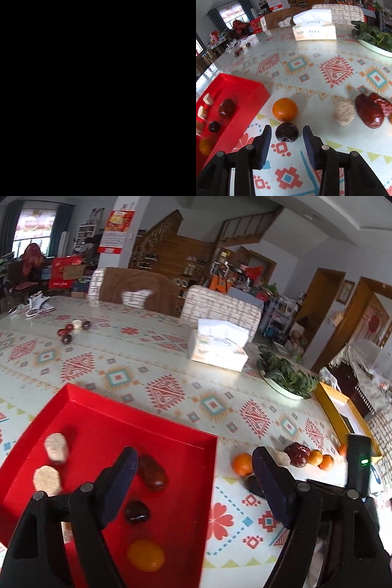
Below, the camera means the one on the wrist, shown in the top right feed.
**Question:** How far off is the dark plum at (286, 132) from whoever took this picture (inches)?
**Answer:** Roughly 4.5 inches from the viewpoint.

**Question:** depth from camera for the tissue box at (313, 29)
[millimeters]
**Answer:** 260 millimeters.

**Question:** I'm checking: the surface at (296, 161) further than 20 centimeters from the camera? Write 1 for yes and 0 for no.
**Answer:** 0

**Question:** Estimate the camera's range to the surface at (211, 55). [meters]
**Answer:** 2.827 meters, roughly.

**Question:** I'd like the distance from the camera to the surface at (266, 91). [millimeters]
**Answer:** Roughly 175 millimeters from the viewpoint.

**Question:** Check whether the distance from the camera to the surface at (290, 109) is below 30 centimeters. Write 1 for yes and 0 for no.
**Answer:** 1

